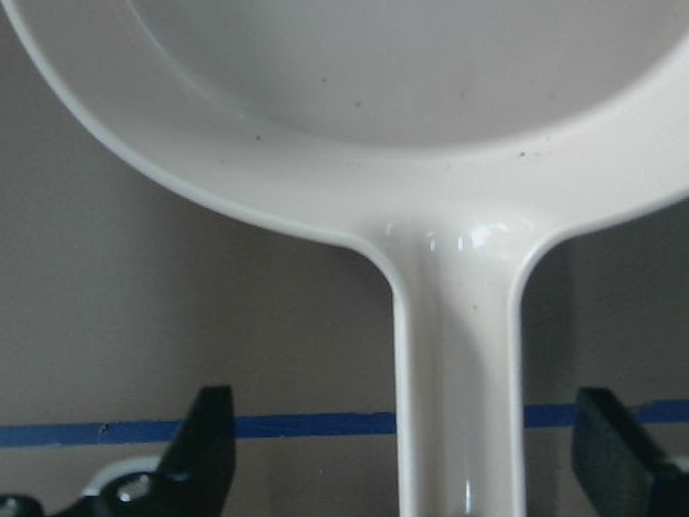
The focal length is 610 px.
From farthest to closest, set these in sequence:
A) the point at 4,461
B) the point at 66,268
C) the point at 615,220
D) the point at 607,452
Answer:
the point at 4,461
the point at 66,268
the point at 615,220
the point at 607,452

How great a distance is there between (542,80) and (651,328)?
0.096m

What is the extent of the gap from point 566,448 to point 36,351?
0.647ft

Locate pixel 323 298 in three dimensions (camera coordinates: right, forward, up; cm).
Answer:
(-0.7, 21.4, -1.4)

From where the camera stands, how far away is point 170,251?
8.34 inches

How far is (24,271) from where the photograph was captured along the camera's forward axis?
0.705ft

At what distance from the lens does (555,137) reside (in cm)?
19.5

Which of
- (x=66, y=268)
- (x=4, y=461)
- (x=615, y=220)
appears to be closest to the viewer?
(x=615, y=220)

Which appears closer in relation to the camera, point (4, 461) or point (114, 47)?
point (114, 47)

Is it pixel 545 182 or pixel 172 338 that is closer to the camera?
pixel 545 182

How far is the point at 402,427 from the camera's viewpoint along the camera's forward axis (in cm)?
15.7

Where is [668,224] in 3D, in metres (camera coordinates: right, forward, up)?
(0.110, 0.206, 0.011)

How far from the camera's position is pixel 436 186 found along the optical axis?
18.9 cm

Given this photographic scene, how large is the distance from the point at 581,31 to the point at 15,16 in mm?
167

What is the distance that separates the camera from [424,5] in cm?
18.8

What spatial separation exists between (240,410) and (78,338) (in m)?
0.063

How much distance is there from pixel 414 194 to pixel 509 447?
7.7 cm

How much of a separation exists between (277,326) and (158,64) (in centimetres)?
9.5

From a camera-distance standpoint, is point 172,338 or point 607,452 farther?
point 172,338

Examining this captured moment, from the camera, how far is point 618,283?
0.211 m

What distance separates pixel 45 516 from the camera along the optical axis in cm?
9.9

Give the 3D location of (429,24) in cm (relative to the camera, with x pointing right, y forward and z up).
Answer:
(2.6, 18.9, 7.2)

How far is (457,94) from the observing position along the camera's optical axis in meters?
0.194
